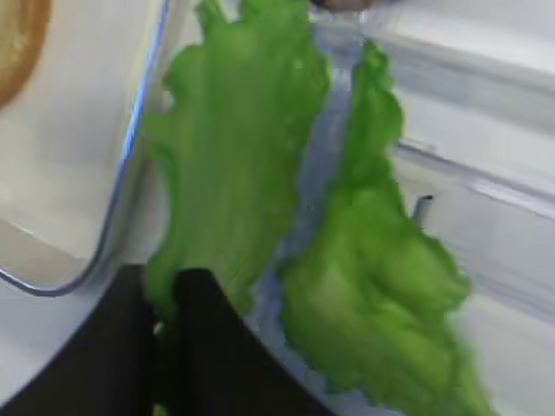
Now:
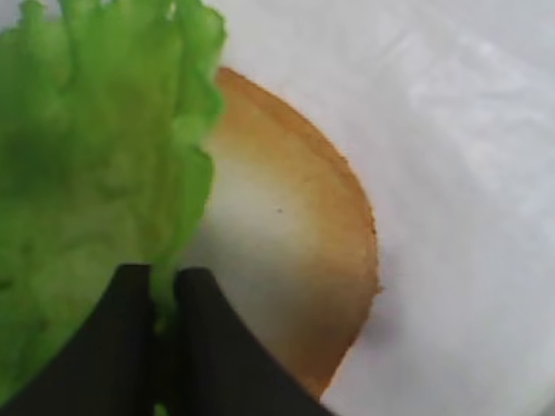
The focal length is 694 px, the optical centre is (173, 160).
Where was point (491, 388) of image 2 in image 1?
[143, 1]
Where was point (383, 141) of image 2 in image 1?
out of view
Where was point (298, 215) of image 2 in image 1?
out of view
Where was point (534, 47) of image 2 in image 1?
out of view
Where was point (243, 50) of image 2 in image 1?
out of view
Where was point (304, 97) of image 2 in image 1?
out of view
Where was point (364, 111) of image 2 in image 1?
out of view
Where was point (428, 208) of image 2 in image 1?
out of view
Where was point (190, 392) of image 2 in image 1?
on the gripper
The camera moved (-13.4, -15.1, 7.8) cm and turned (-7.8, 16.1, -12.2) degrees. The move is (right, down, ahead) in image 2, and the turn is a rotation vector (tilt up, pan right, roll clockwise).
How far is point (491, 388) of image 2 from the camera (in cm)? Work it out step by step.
Same point in image 1: (143, 1)
Lens distortion: small
With the camera's turn undone = (143, 1) rotated by (7.8, -16.1, 12.2) degrees = (-15, -138)
Shift in y = -138 - 388 = -526 px
Pixels from centre = -138 - 160 = -298 px
Depth = (focal length * move down - pixels from centre * move ahead) / shift = (694 * (-15.1) - (-298) * 7.8) / (-526) = (-10479.4 - (-2324.4)) / (-526) = -8155 / (-526) = 15.5 cm
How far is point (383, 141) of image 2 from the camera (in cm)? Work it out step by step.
Same point in image 1: out of view, so can't triangulate
Depth by eye: about 15.8 cm
